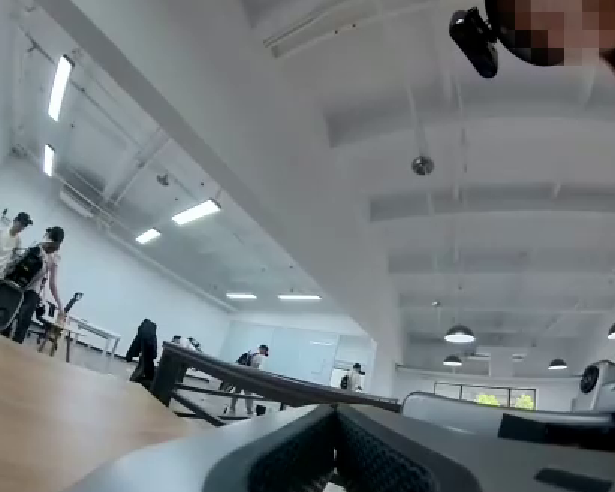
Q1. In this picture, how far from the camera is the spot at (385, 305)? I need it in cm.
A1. 474.5 centimeters

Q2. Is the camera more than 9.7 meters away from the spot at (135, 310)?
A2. no

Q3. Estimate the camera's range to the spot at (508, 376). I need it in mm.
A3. 4224 millimeters

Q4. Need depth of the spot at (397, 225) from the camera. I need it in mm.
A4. 4006 millimeters

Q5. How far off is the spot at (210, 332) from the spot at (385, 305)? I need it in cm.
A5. 519.8 centimeters

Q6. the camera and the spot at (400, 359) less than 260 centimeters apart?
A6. no

